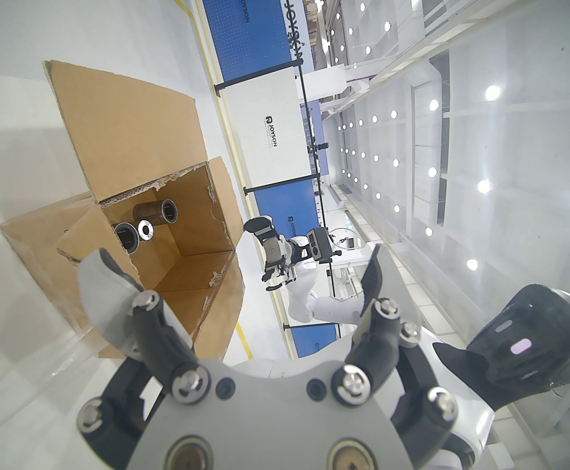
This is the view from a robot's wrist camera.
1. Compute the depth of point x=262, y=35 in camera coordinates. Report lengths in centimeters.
I'd say 238.3 centimeters.
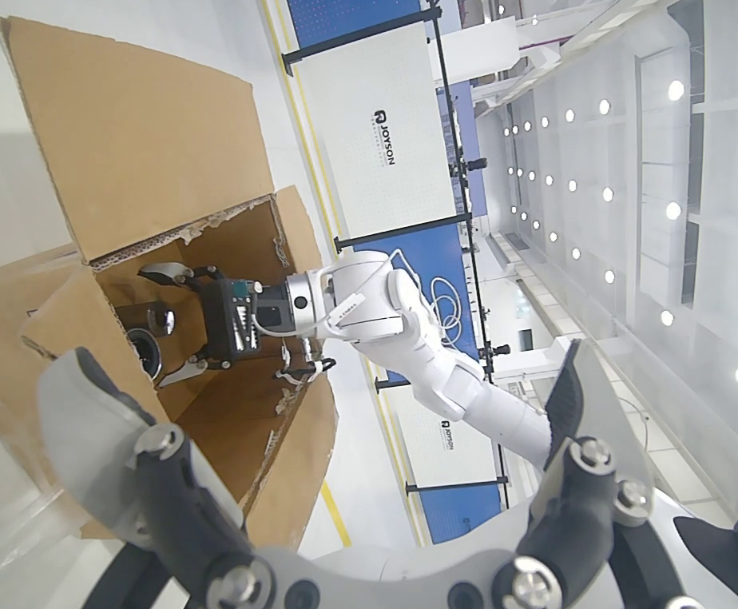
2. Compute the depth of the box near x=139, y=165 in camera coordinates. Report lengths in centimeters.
I'd say 24.5 centimeters.
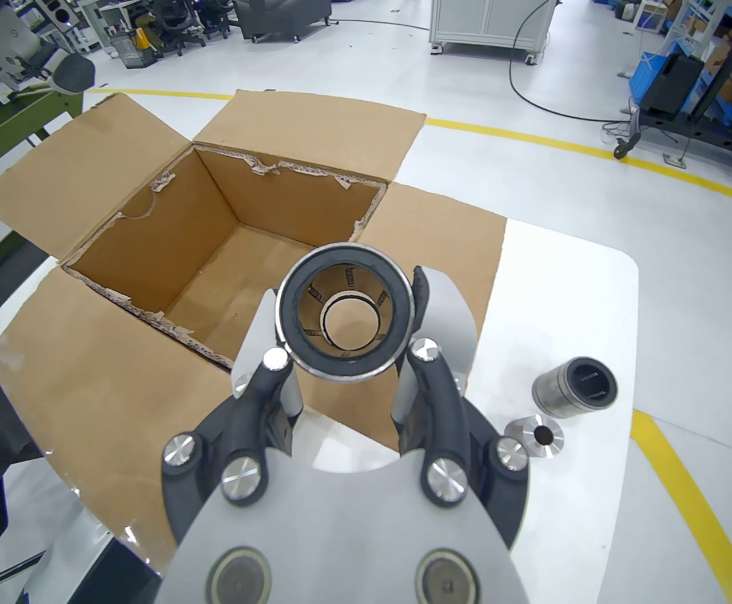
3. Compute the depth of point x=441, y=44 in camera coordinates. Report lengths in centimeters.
I'd say 238.3 centimeters.
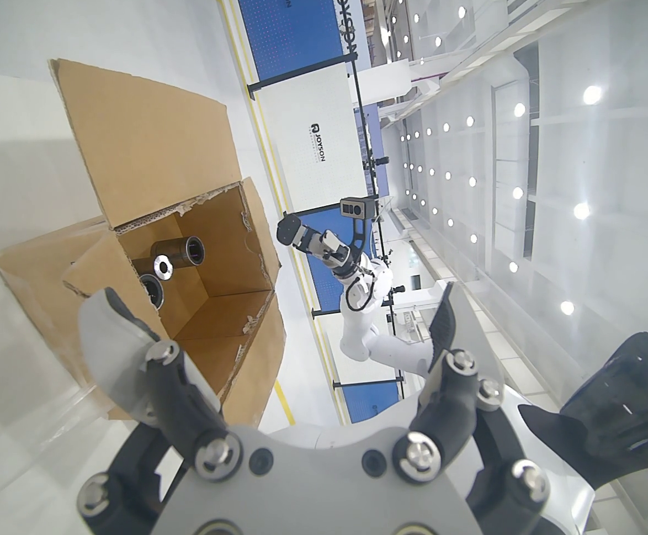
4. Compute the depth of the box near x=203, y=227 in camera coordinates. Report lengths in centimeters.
I'd say 50.8 centimeters.
